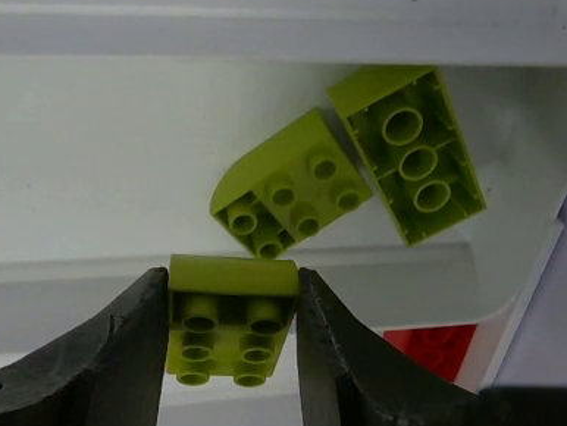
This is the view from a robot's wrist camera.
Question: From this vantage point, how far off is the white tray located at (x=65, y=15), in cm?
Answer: 16.0

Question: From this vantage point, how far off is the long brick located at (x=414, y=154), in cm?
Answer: 19.7

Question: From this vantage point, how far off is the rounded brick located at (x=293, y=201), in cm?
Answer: 18.9

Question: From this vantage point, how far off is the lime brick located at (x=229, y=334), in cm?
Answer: 14.7

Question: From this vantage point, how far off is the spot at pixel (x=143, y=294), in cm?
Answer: 12.0

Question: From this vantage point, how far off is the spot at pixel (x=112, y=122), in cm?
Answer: 18.3

